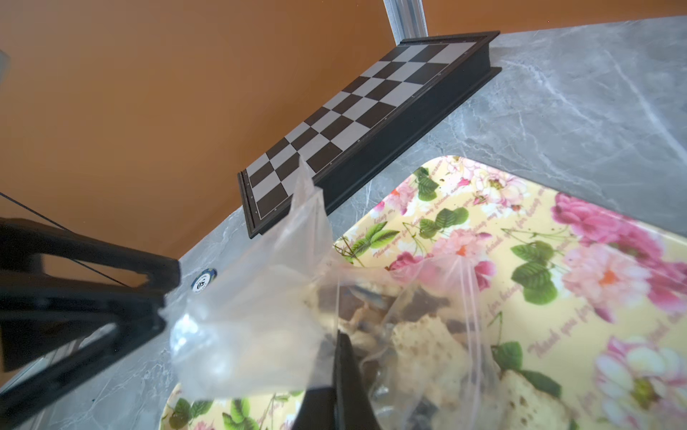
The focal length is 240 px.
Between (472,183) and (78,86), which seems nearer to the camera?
(472,183)

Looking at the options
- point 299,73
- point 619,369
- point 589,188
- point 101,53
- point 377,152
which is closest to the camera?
point 619,369

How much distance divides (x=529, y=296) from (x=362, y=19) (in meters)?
0.456

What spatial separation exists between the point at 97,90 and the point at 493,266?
0.463 meters

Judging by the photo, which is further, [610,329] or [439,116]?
[439,116]

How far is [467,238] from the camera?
0.162m

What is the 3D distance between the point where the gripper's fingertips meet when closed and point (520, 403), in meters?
0.085

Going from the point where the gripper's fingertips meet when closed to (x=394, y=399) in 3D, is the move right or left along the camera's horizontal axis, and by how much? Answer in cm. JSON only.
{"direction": "right", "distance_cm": 2.3}

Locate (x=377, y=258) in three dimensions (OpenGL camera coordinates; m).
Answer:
(0.033, -0.035, -0.188)

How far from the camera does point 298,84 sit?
16.12 inches

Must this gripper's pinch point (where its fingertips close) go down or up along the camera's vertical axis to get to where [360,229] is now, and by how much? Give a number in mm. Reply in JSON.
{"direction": "up", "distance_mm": 35}

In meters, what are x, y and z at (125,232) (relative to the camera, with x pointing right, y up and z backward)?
(-0.334, -0.034, -0.380)

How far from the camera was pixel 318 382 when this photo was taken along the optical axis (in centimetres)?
6.9

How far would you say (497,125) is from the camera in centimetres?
21.8

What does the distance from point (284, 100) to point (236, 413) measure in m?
0.391

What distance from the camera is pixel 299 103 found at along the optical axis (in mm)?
422

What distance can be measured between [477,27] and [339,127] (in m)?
0.277

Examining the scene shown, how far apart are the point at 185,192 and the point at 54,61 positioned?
0.641 feet

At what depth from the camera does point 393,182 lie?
23.9 centimetres

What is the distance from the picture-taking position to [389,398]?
9.6 centimetres

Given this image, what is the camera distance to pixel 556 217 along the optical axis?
0.463ft

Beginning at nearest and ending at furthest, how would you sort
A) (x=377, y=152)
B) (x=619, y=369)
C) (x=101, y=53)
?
(x=619, y=369) → (x=377, y=152) → (x=101, y=53)

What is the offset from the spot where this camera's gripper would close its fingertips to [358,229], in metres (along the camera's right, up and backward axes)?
(0.018, 0.035, -0.107)

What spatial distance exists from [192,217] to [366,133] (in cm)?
33.8

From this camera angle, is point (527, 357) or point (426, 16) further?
point (426, 16)

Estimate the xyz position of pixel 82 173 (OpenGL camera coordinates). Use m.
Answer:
(-0.349, 0.046, -0.330)

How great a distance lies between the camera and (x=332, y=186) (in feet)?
0.803
